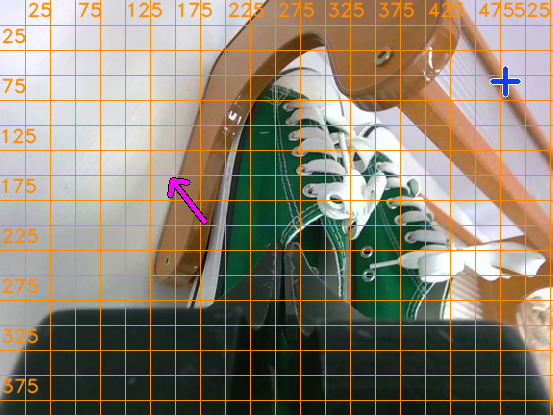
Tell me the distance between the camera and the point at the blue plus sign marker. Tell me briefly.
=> That's 24.7 centimetres.
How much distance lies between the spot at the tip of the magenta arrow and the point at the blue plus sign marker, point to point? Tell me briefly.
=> ~25.0 centimetres
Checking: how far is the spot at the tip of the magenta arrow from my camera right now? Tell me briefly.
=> 21.8 centimetres from the camera.
